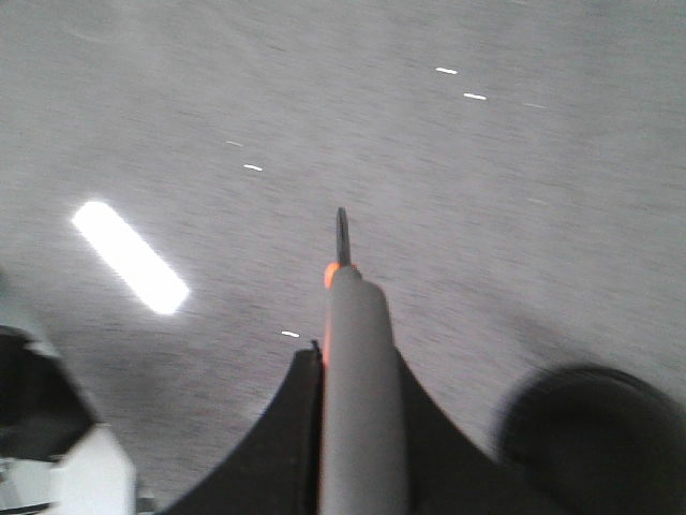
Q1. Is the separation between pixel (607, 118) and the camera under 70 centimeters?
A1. yes

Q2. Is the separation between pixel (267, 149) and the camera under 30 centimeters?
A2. no

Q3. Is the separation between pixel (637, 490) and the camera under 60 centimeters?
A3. yes

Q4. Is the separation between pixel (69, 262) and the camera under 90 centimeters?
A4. yes

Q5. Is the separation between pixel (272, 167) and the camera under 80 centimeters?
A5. yes

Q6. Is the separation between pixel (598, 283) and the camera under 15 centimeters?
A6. no

